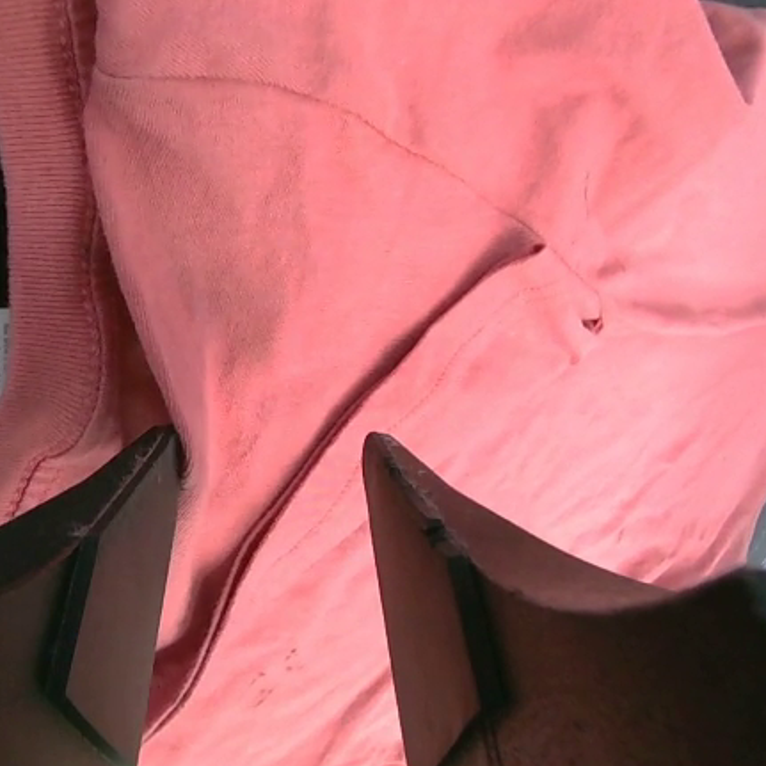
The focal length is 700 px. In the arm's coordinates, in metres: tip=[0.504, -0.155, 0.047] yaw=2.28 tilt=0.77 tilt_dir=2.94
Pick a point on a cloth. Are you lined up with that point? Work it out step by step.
Cloth: at (487, 198)
Going straight down, the gripper lands at: (235, 418)
Error right in the image ≈ 0.087 m
Error up in the image ≈ 0.040 m
Image right, in the arm's axes = (cos(yaw), sin(yaw)) = (cos(2.28), sin(2.28)) = (-0.651, 0.759)
Image up, in the arm's axes = (-sin(yaw), cos(yaw)) = (-0.759, -0.651)
Move = error right × image right + error up × image up = 0.087 × (-0.651, 0.759) + 0.040 × (-0.759, -0.651) = (-0.087, 0.040) m
Goal = tip + move = (0.504, -0.155) + (-0.087, 0.040) = (0.417, -0.115) m
Distance to move = √((-0.087)² + 0.040²) = 0.096 m
Lined up (within 0.02 m)? 0.096 ≥ 0.02, so no
